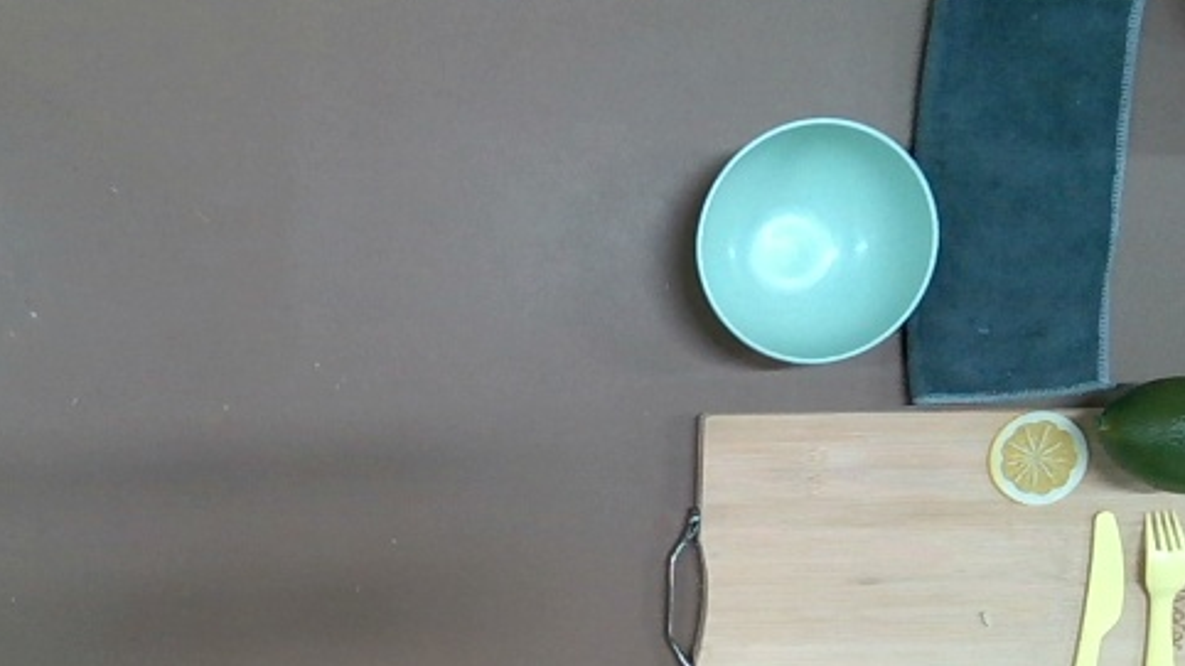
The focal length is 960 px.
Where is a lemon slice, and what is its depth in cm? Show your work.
Location: (1038, 455)
Edges: (989, 458), (1087, 458)
Apparent size = 1087 - 989 = 98 px
True size ≈ 6.0 cm
Depth = focal length · true size / apparent size = 960 · 6.0 / 98 = 58.8 cm
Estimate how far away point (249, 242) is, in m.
0.589
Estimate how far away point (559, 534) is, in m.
0.610
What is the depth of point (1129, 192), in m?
0.568
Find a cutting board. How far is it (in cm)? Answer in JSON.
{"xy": [891, 608], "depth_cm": 60.2}
